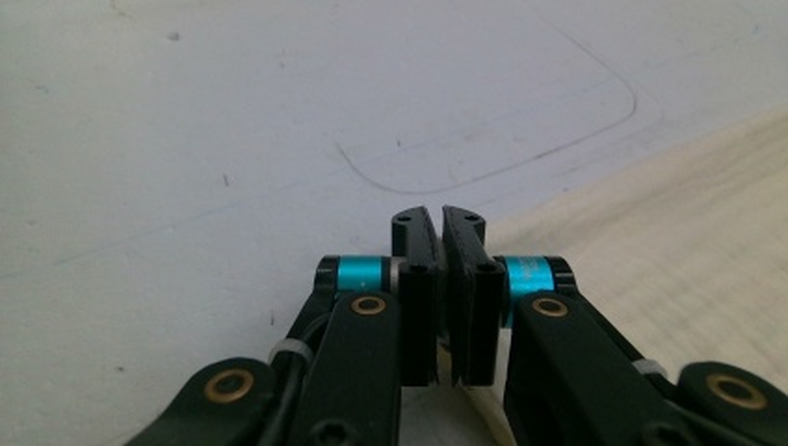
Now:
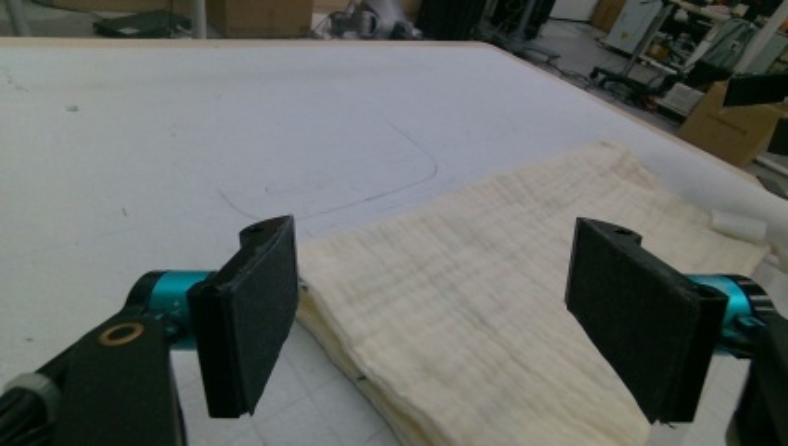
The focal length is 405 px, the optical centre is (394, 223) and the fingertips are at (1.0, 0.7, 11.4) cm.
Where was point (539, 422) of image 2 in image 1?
out of view
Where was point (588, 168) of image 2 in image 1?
out of view
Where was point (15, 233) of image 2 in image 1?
[112, 211]
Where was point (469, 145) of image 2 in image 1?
[684, 64]
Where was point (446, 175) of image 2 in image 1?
[652, 113]
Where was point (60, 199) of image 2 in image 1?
[157, 163]
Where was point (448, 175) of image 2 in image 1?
[655, 113]
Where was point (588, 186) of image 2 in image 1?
out of view
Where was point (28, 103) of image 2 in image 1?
[130, 33]
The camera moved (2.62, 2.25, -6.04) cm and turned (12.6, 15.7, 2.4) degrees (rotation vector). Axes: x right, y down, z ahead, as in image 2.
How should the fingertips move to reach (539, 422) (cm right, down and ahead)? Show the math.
Same point in image 1: out of view, so can't triangulate
Estimated depth: about 15.0 cm
Right of the camera = (x - centre x) * depth / focal length = (539 - 394) * 15.0 / 405 = 5.4 cm
Down from the camera = (y - centre y) * depth / focal length = (422 - 223) * 15.0 / 405 = 7.4 cm
From the fingertips = (right, down, depth) - fingertips = (5.4, 7.4, 15.0) - (1.0, 0.7, 11.4) = (4.4, 6.7, 3.6) cm
Between the fingers? no
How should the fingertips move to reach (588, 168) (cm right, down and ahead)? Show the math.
Same point in image 1: out of view, so can't triangulate
Estimated depth: about 31.4 cm
Right of the camera = (x - centre x) * depth / focal length = (588 - 394) * 31.4 / 405 = 15.0 cm
Down from the camera = (y - centre y) * depth / focal length = (168 - 223) * 31.4 / 405 = -4.3 cm
From the fingertips = (right, down, depth) - fingertips = (15.0, -4.3, 31.4) - (1.0, 0.7, 11.4) = (14.0, -5.0, 20.0) cm
Between the fingers? no
